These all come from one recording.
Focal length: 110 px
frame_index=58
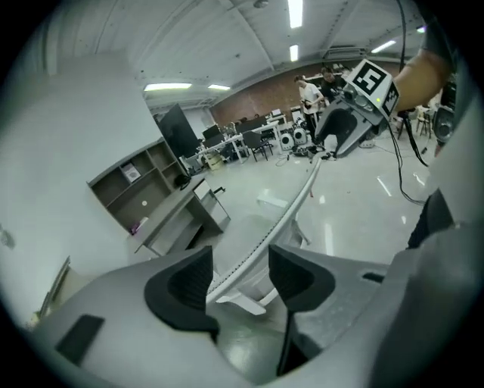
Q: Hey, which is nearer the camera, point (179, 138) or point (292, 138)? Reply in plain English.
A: Should be point (179, 138).
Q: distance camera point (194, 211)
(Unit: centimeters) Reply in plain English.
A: Depth: 132 cm.
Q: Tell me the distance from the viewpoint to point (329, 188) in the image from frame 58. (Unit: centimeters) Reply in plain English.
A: Around 117 cm.
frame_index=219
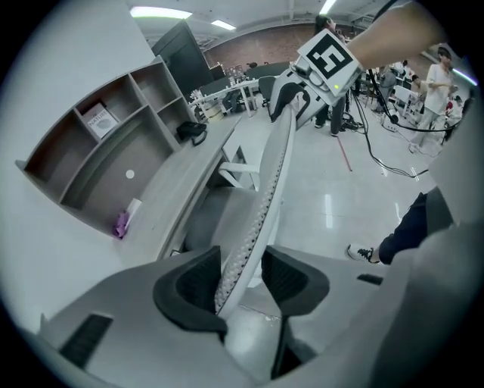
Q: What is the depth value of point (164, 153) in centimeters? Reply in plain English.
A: I'd estimate 66 cm.
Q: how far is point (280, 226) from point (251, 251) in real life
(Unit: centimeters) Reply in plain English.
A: That's roughly 91 cm.
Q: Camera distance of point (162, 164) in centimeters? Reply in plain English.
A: I'd say 65 cm.
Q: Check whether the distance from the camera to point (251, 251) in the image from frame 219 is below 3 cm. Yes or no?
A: no
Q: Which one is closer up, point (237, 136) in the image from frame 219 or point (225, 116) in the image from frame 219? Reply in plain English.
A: The nearer one is point (237, 136) in the image from frame 219.
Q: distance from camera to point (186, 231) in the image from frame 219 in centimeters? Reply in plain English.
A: 73 cm or so.
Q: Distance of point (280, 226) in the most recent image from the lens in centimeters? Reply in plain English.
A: The camera is 89 cm from point (280, 226) in the most recent image.
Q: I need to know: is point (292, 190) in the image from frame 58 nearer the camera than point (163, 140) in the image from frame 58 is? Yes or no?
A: no
